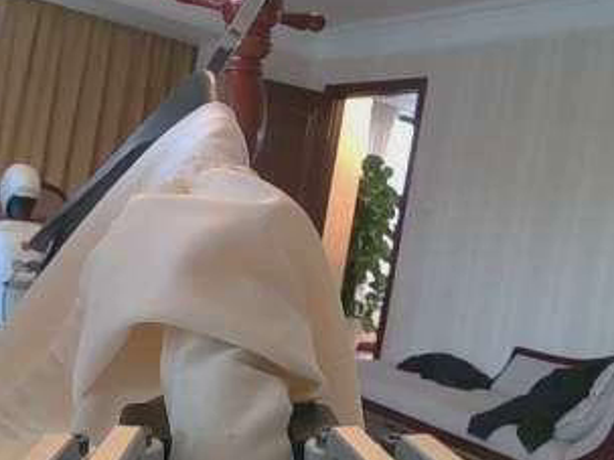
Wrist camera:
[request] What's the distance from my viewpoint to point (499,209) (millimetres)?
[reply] 4600 mm.
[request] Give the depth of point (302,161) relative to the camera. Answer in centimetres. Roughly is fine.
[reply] 570 cm.
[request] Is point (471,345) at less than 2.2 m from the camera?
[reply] No.
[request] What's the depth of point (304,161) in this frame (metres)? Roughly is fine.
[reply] 5.70 m.
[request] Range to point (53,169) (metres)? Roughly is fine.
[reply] 5.29 m.
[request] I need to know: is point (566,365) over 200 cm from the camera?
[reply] Yes.
